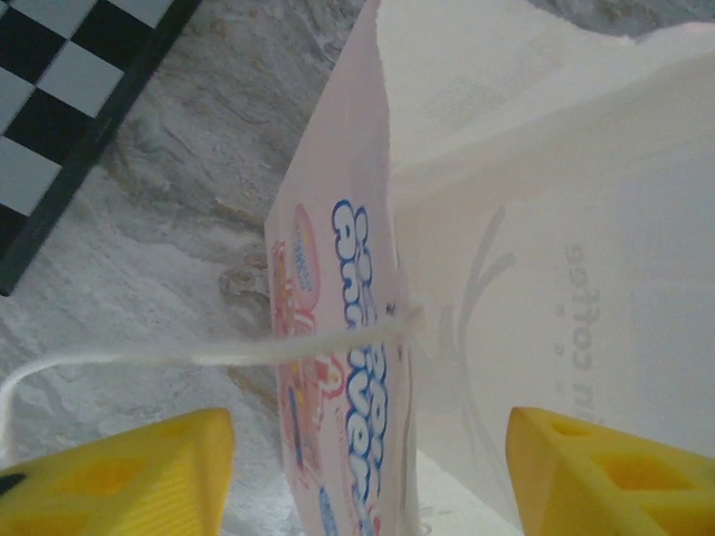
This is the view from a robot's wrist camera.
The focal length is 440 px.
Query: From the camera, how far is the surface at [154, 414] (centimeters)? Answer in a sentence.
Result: The photo places the surface at [154, 414] at a depth of 33.7 centimetres.
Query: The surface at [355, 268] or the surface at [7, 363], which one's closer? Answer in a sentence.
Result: Of the surface at [7, 363] and the surface at [355, 268], the shallower in depth is the surface at [355, 268].
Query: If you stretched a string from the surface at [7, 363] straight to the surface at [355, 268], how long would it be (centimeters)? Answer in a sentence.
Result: A string stretched from the surface at [7, 363] to the surface at [355, 268] would measure 32.5 centimetres.
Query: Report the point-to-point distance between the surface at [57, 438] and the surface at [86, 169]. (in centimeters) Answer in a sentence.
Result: The 3D distance between the surface at [57, 438] and the surface at [86, 169] comes to 20.0 centimetres.
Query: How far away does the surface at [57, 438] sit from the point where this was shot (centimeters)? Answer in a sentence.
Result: Seen from the camera, the surface at [57, 438] lies at a depth of 31.9 centimetres.
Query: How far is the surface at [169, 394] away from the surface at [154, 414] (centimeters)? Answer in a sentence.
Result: Taking depth into account, the surface at [169, 394] and the surface at [154, 414] are 1.8 centimetres apart.
